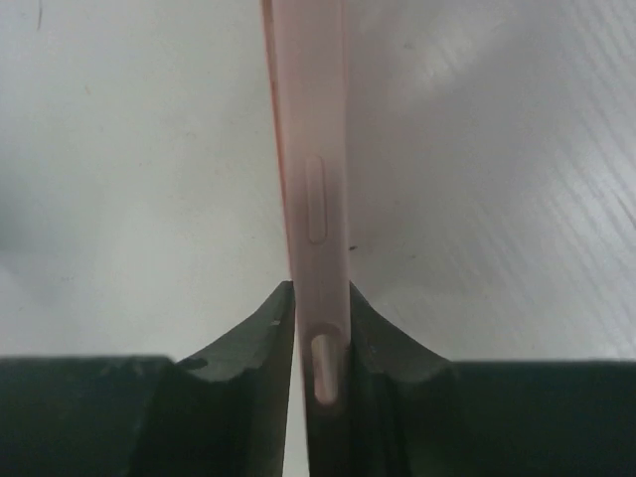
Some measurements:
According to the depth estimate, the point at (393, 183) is thirteen centimetres from the camera.
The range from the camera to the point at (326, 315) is ten centimetres.
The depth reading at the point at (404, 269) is fifteen centimetres.
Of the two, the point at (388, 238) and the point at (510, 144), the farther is the point at (388, 238).
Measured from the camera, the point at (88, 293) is twenty-five centimetres away.
